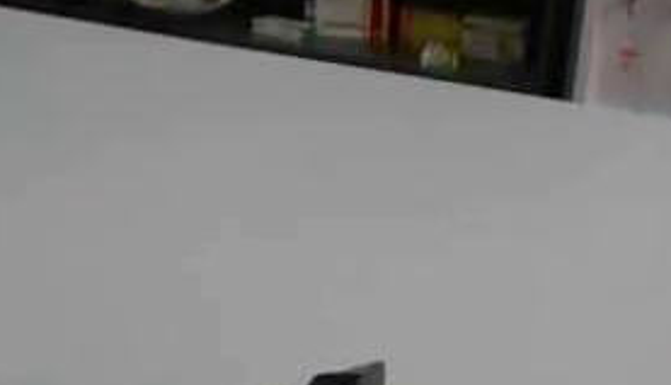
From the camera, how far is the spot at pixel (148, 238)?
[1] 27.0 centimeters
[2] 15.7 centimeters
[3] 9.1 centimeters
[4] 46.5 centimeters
4

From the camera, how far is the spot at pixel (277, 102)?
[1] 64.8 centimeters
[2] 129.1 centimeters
1

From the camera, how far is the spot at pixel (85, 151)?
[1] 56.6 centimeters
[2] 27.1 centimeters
1

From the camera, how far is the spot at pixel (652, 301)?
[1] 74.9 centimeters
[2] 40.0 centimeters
2

